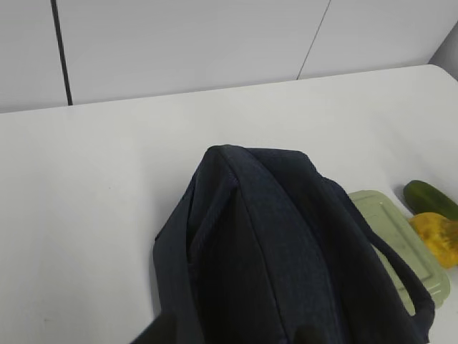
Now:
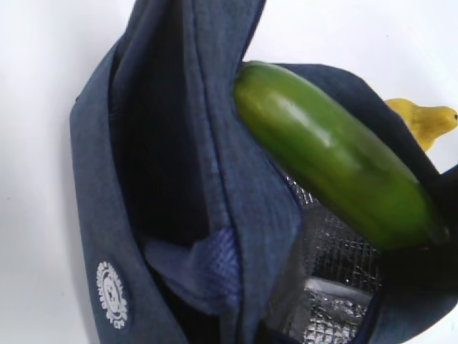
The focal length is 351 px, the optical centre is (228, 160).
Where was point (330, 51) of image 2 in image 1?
[367, 166]
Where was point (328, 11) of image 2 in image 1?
[363, 134]
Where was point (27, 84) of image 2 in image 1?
[138, 197]
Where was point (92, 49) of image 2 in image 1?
[182, 172]
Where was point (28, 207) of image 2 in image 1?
[134, 286]
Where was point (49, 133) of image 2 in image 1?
[150, 232]
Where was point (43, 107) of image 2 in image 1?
[147, 213]
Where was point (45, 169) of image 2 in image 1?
[146, 258]
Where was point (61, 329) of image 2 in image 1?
out of view
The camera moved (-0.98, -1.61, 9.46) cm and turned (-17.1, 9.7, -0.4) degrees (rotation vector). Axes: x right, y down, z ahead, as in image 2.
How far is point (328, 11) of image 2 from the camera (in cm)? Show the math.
Match in image 1: (363, 134)
Lens distortion: small
With the camera's turn undone = (363, 134) rotated by (17.1, -9.7, 0.4) degrees = (305, 28)
Shift in x = 305 - 328 = -23 px
Pixels from centre = 305 - 228 = 77 px
Depth = (focal length · move right - pixels from centre · move ahead) / shift = (351 · (-0.98) - 77 · 9.46) / (-23) = (-343.98 - 728.42) / (-23) = -1072.4 / (-23) = 46.6 cm
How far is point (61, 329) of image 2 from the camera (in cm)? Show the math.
Match in image 1: out of view, so can't triangulate
Estimated depth ≈ 24.0 cm
